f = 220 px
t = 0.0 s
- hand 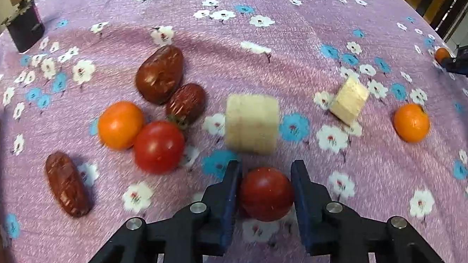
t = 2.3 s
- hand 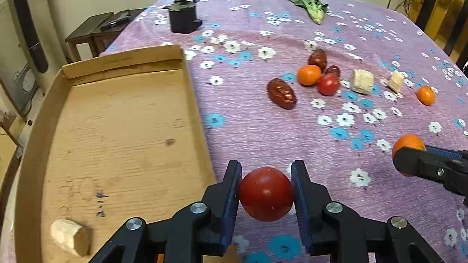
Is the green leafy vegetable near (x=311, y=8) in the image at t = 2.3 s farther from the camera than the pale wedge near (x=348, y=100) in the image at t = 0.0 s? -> yes
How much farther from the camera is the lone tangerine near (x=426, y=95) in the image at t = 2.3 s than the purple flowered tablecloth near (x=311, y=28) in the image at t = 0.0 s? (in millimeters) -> 67
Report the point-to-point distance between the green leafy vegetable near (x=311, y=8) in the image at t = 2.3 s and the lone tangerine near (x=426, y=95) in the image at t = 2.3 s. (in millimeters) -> 348
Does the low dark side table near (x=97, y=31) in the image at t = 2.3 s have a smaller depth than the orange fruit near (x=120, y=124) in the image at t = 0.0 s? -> no
